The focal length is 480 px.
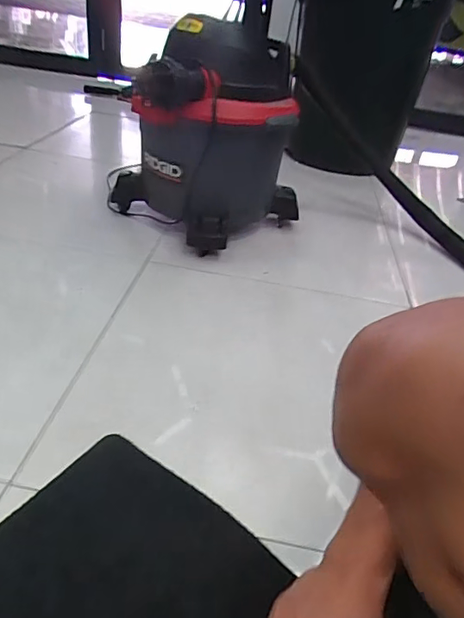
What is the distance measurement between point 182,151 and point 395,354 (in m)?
0.890

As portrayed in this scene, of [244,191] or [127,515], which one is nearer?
[127,515]

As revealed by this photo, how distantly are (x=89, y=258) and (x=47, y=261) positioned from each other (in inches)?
4.78

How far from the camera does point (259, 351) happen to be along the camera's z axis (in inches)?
35.00

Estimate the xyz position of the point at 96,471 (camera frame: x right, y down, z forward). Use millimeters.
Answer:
(-172, 204, 607)

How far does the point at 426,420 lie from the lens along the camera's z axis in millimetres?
229

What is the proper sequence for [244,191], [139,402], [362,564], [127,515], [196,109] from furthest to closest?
[244,191] > [196,109] > [139,402] > [127,515] > [362,564]

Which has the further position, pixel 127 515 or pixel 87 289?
pixel 87 289

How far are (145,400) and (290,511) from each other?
26.9 cm

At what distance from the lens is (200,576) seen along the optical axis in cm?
54.4

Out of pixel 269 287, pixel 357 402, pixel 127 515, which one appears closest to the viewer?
pixel 357 402

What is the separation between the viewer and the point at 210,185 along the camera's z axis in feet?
3.794

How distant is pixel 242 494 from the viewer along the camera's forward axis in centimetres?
61.8

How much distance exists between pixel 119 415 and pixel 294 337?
38.2 cm

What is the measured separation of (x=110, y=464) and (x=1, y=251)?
63.6 cm

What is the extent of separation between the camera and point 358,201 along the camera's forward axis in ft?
5.040

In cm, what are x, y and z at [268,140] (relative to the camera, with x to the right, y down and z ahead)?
(8.2, -37.9, 108.4)

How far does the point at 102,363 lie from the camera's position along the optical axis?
2.556 ft

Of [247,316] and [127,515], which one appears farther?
[247,316]

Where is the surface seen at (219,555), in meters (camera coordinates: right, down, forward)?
(-0.015, 0.285, 0.560)

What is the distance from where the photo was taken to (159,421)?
70.7 cm

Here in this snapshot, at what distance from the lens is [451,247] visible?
50.12 inches

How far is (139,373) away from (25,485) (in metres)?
0.242
